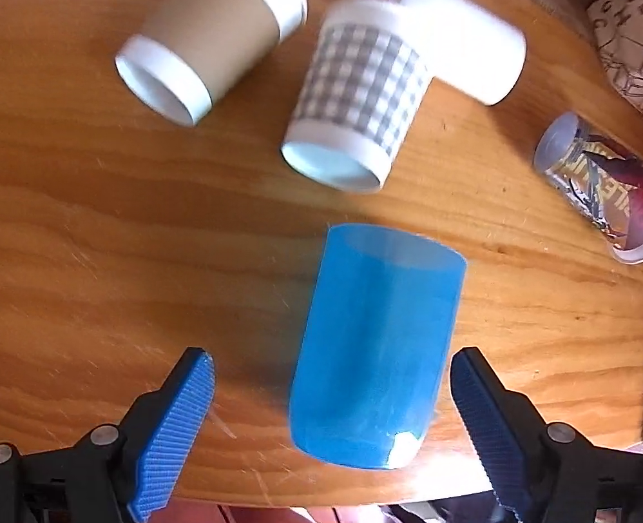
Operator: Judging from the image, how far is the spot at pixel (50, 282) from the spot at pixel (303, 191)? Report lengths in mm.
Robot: 150 mm
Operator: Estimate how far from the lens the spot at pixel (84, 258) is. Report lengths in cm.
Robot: 18.0 cm
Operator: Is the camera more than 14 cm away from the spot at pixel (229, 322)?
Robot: yes
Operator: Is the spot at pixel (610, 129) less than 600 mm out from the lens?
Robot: yes
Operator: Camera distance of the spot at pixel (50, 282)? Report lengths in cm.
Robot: 17.3 cm
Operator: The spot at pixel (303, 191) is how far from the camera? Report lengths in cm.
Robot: 22.0 cm
